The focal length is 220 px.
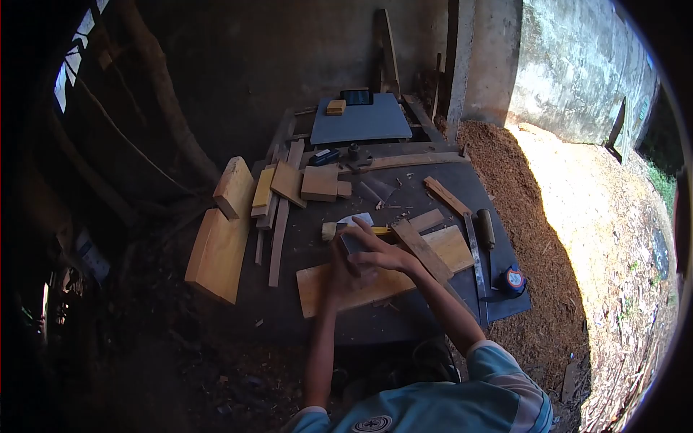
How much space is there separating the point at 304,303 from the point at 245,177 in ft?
1.273

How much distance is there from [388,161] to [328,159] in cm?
19.8

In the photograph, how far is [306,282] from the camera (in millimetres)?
475

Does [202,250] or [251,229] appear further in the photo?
[251,229]

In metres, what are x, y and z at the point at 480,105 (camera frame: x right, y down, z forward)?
(1.035, -0.946, 1.361)

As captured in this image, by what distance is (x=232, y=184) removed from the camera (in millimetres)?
514

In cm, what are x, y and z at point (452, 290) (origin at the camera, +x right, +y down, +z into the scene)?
(21.0, 13.8, 40.8)

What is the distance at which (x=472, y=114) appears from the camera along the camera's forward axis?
1.449 metres

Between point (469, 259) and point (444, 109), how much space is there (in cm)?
113.4

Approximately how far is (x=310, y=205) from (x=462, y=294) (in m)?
0.466

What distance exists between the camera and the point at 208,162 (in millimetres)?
1192

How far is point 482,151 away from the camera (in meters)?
1.455

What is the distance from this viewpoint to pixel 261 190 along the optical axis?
1.793 feet

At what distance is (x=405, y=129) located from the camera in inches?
32.12

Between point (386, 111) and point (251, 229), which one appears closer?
point (251, 229)

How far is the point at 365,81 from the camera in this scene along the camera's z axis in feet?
3.790

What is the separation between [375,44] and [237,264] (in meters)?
1.318

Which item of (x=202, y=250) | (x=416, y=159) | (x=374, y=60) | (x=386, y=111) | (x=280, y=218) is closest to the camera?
(x=202, y=250)

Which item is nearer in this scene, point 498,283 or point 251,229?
point 498,283

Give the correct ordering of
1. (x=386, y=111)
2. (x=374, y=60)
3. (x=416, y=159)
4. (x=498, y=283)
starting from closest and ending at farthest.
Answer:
(x=498, y=283), (x=416, y=159), (x=386, y=111), (x=374, y=60)

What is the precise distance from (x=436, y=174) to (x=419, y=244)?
28.5cm

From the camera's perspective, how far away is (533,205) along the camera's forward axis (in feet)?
4.134

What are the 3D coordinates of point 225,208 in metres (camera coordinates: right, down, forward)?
(-0.327, -0.041, 0.513)
